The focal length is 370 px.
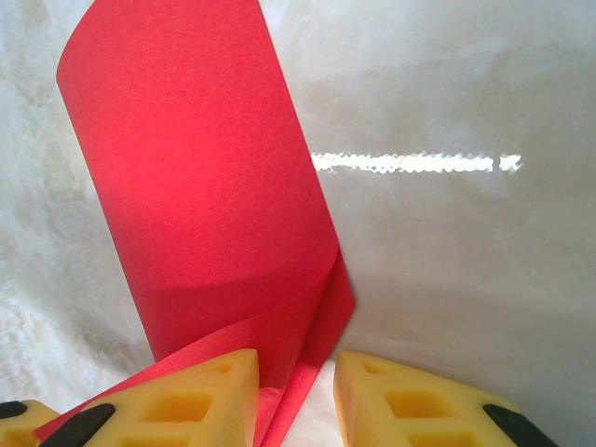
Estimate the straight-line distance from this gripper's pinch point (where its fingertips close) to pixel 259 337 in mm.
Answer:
14

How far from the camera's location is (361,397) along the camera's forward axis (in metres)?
0.067

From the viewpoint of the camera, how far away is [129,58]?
0.360 ft

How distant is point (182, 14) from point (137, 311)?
107mm

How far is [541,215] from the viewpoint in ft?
0.198

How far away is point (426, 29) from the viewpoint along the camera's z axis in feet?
0.209

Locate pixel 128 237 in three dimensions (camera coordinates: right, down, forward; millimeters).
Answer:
(-63, 3, 134)

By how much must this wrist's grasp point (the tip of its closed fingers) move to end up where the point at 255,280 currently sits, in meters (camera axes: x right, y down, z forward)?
(-0.012, -0.021, 0.008)

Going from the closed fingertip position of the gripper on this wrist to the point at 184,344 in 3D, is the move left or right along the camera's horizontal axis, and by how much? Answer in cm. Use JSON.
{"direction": "left", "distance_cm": 4.1}

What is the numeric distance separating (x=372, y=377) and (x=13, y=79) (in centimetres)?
19.0

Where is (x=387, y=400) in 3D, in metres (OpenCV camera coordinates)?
(0.017, 0.033, 0.069)

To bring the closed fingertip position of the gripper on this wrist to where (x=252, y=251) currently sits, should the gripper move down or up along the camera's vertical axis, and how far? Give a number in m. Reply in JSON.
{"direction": "up", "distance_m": 0.029}

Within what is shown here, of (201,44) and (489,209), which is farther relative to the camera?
(201,44)

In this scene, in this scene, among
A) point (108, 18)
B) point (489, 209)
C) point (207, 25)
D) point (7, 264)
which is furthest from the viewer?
point (7, 264)

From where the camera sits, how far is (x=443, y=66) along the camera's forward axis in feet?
0.208

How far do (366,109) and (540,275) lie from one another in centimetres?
4.4

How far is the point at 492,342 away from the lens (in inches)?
2.74

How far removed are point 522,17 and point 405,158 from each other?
1.10 inches

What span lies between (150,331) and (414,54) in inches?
5.14

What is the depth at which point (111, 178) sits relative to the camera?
0.432 ft

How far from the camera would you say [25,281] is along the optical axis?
211 millimetres

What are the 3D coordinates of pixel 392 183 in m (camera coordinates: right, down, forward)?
(0.019, -0.009, 0.074)

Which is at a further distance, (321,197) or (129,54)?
(129,54)

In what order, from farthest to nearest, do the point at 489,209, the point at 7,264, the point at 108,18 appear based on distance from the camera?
the point at 7,264
the point at 108,18
the point at 489,209

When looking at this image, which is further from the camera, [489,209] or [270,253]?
[270,253]

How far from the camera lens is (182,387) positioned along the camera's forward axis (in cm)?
7.0
